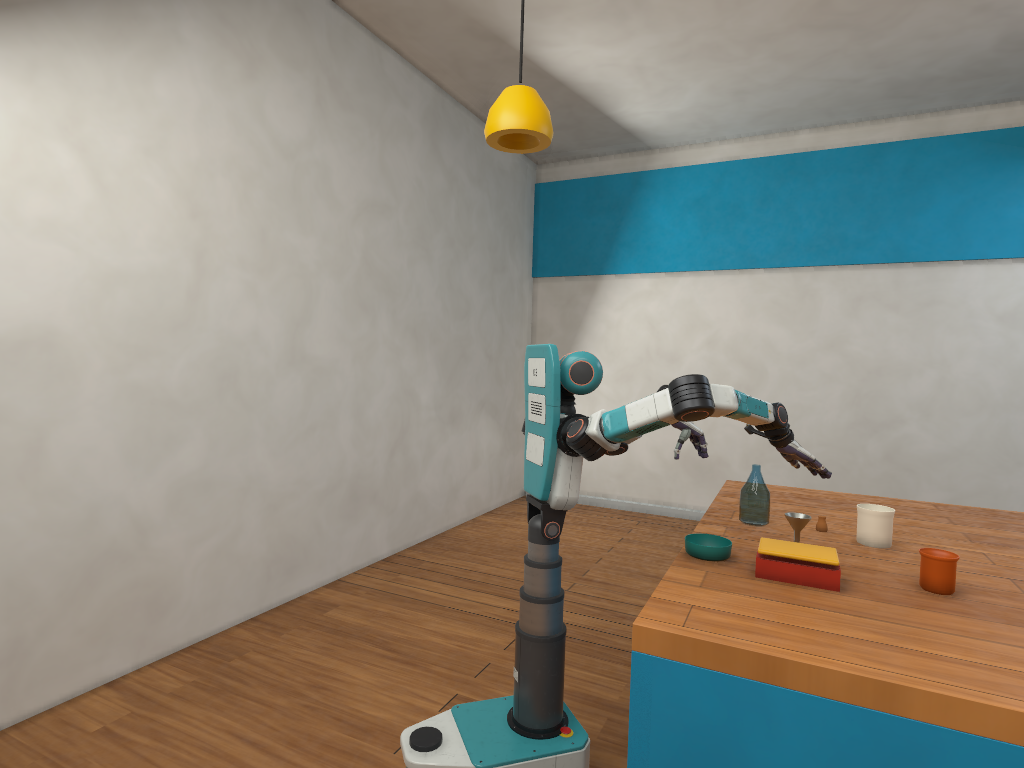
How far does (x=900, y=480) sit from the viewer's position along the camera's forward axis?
182.04 inches

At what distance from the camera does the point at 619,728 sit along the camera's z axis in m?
2.190

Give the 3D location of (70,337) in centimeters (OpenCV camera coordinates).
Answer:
(-167.3, -17.6, 220.8)

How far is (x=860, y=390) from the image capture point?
473.4 cm

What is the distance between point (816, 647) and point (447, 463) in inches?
144.10

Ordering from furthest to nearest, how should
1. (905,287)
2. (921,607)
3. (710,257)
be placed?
1. (710,257)
2. (905,287)
3. (921,607)

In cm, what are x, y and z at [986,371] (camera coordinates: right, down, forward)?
(356.2, -9.4, 437.4)

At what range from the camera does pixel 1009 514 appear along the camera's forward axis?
240.4cm

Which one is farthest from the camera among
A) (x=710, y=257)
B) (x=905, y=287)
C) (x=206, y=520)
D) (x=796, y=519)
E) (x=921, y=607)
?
(x=710, y=257)

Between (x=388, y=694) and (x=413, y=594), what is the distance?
1025 mm

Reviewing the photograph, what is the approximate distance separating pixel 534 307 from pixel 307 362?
10.208ft

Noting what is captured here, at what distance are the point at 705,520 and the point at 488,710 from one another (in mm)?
1004

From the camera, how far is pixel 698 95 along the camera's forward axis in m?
4.343

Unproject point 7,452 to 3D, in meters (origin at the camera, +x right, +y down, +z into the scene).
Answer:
(-1.772, 0.241, 2.047)

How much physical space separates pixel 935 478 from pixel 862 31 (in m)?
3.252

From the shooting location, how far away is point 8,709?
208.2cm

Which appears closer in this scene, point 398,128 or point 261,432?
point 261,432

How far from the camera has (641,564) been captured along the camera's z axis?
4.029 metres

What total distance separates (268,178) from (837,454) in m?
4.638

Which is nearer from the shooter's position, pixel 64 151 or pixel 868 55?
pixel 64 151

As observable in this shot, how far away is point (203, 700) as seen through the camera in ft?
7.494

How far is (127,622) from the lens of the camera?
2.446 meters

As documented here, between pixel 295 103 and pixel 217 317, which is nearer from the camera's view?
pixel 217 317
